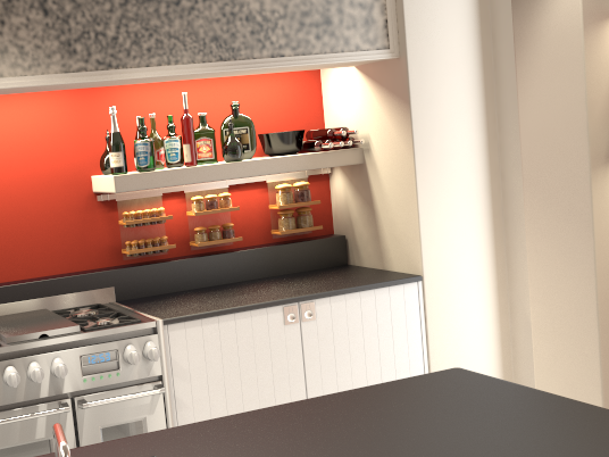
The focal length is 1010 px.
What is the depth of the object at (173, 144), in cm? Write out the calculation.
Opposite edges: (169, 115), (175, 167)
Physical size ≈ 26.7 cm
Size in the image = √((175 - 169)² + (167 - 115)²) = 52 px
Depth = focal length · physical size / size in the image = 1010 · 26.7 / 52 = 518.6 cm
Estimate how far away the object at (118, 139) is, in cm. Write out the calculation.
Opposite edges: (114, 106), (119, 174)
Physical size ≈ 32.8 cm
Size in the image = √((119 - 114)² + (174 - 106)²) = 68 px
Depth = focal length · physical size / size in the image = 1010 · 32.8 / 68 = 487.2 cm
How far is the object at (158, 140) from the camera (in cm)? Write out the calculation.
Opposite edges: (152, 112), (161, 168)
Physical size ≈ 28.5 cm
Size in the image = √((161 - 152)² + (168 - 112)²) = 57 px
Depth = focal length · physical size / size in the image = 1010 · 28.5 / 57 = 505.0 cm
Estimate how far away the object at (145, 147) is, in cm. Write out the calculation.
Opposite edges: (142, 116), (145, 171)
Physical size ≈ 26.7 cm
Size in the image = √((145 - 142)² + (171 - 116)²) = 55 px
Depth = focal length · physical size / size in the image = 1010 · 26.7 / 55 = 490.3 cm
